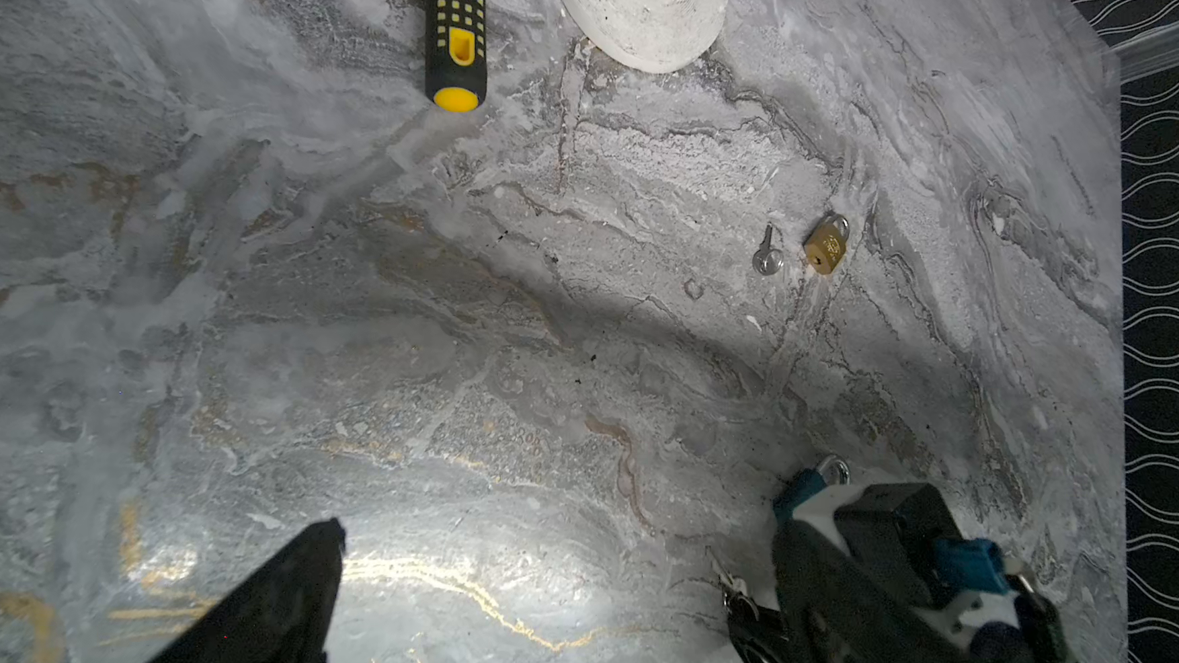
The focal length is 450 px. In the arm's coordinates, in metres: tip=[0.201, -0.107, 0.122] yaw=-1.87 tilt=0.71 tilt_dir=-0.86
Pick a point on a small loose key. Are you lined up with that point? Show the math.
Small loose key: pixel (768, 256)
Where the gripper would land if lowered straight down: (445, 449)
Gap right in the picture ≈ 0.200 m
Gap up in the picture ≈ 0.096 m
Picture right, in the arm's axes = (cos(yaw), sin(yaw)) = (cos(-1.87), sin(-1.87)) = (-0.295, -0.956)
Picture up, in the arm's axes = (-sin(yaw), cos(yaw)) = (0.956, -0.295)
Move = gap right * picture right + gap up * picture up = 0.200 * (-0.295, -0.956) + 0.096 * (0.956, -0.295) = (0.033, -0.220) m
Goal = tip + move = (0.201, -0.107) + (0.033, -0.220) = (0.234, -0.327) m
Distance to move = sqrt(0.033^2 + (-0.220)^2) = 0.222 m
Lined up (within 0.02 m)? 0.222 >= 0.02, so no
